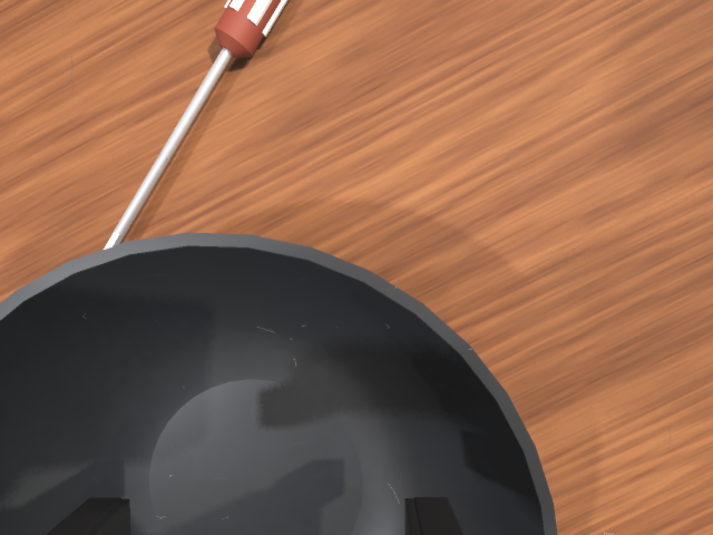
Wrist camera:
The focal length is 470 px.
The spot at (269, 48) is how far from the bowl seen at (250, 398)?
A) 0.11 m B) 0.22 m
A)
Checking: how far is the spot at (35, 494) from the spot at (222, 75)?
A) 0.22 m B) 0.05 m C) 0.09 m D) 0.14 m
D)
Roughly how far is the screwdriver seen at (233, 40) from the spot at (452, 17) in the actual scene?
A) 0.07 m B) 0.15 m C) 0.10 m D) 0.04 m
A)
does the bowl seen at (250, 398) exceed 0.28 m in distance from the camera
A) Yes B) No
B)
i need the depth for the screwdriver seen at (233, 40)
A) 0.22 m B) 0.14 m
B)
